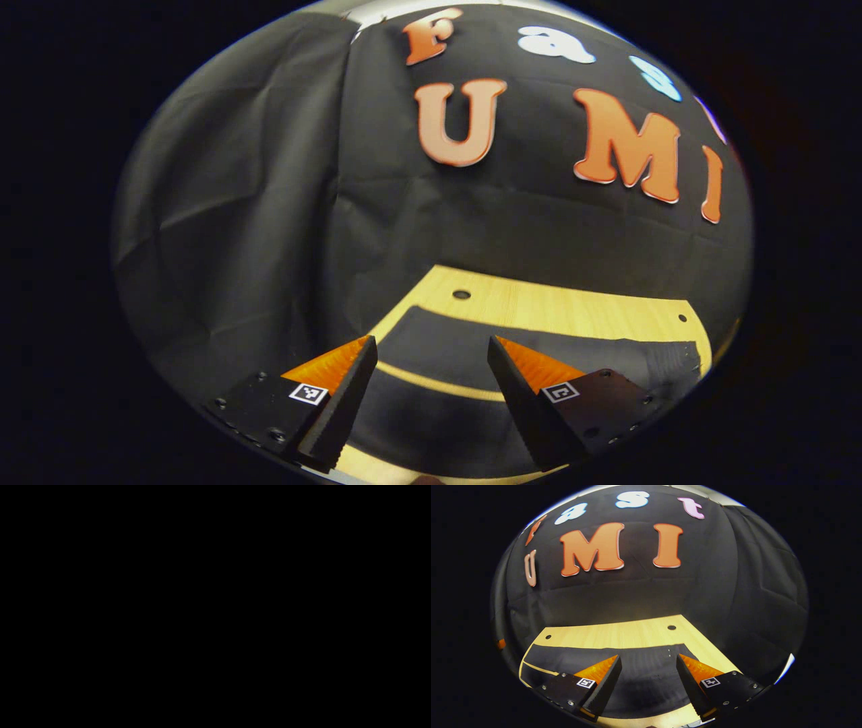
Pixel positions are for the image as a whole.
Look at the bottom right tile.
Relative to the camera, is the jeans at (646,667) nearer than the spot at (633,588)?
Yes

How far would I have to move to get from the spot at (669,651) to the jeans at (646,667) in a straight line? I need it in inches. Leave out the unit.
5

Can you tell if the spot at (669,651) is more than 9 in away from the camera?
Yes

